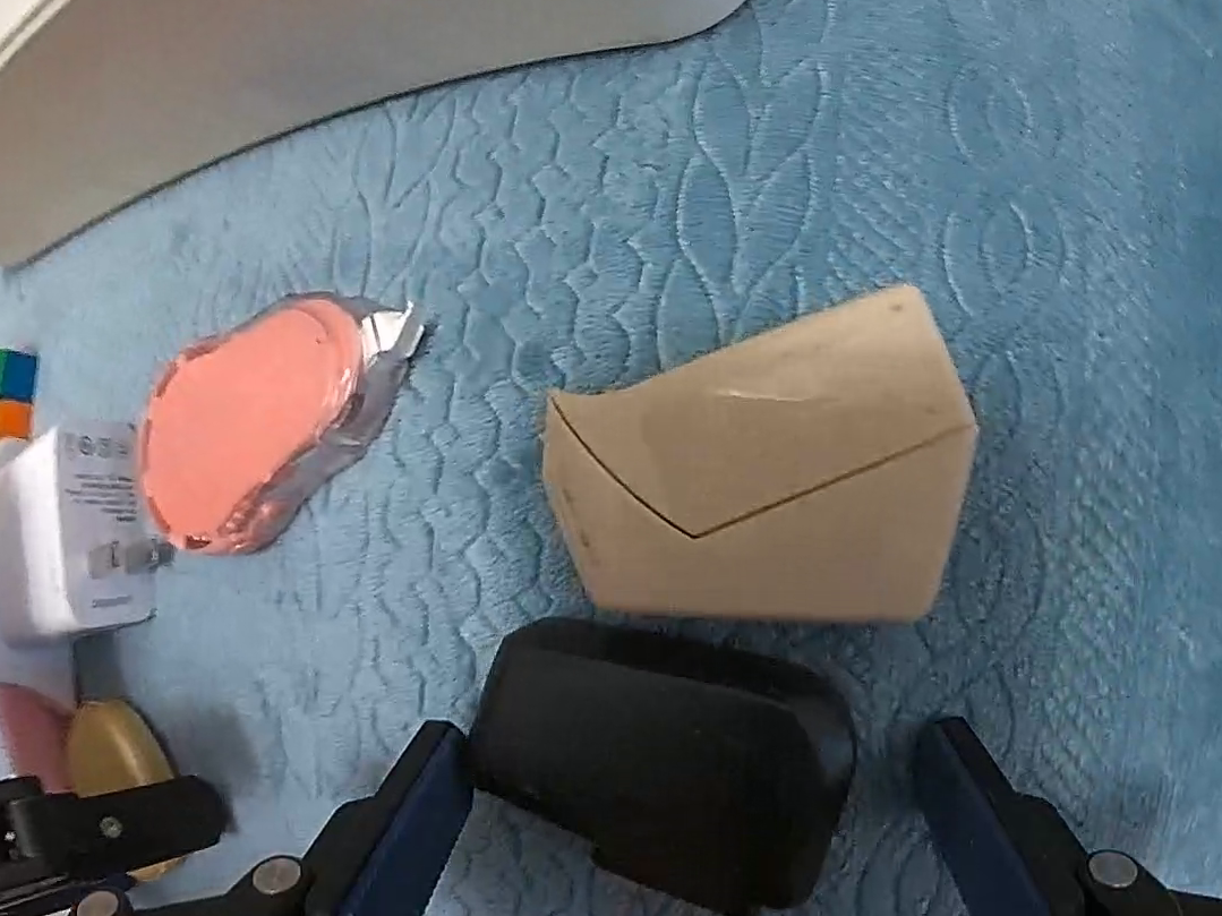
<question>How long is the beige box seen at (x=753, y=468) in actual size? I need it in mm.</question>
<answer>59mm</answer>
<question>Looking at the picture, what's the actual width of the beige box seen at (x=753, y=468)? I need it in mm.</question>
<answer>40mm</answer>
<question>please estimate depth for the beige box seen at (x=753, y=468)
I need it in mm.</question>
<answer>93mm</answer>
<question>What distance is the pink oval case seen at (x=245, y=434) from the camera at? I need it in mm.</question>
<answer>119mm</answer>
<question>Depth estimate for the black plug adapter seen at (x=665, y=796), please. I need it in mm.</question>
<answer>100mm</answer>
